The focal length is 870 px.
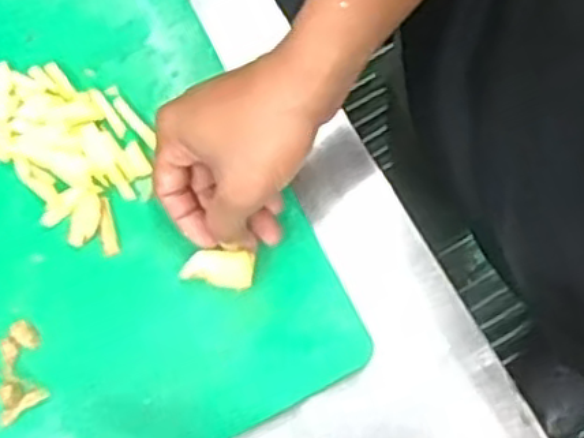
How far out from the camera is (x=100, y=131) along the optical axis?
1.581 ft

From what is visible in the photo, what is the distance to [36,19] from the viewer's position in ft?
1.670

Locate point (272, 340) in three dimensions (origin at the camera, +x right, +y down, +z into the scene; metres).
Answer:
(-0.010, 0.063, 0.453)

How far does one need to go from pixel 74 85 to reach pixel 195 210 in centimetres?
11.2

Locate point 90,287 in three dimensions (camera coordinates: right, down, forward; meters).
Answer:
(-0.108, 0.037, 0.471)

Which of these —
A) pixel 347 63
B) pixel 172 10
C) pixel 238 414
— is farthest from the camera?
pixel 172 10

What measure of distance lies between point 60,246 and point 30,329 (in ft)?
0.154

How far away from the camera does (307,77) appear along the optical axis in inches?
15.45

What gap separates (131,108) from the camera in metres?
0.494

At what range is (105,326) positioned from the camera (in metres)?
0.467

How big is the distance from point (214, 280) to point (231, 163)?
0.272 ft

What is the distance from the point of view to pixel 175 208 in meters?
0.451

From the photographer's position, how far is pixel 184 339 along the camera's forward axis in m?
0.459

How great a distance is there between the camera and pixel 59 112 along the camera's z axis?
48.3 cm

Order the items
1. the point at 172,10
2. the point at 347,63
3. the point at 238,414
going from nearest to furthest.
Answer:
the point at 347,63, the point at 238,414, the point at 172,10

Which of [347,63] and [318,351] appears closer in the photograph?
[347,63]

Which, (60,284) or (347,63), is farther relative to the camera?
(60,284)

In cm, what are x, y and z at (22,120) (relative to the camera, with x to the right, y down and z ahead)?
(-14.7, -5.4, 48.4)

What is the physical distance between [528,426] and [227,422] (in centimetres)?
15.8

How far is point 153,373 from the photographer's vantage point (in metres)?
0.458

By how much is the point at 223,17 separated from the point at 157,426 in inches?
9.57

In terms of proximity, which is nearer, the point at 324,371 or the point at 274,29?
the point at 324,371

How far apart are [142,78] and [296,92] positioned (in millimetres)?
138
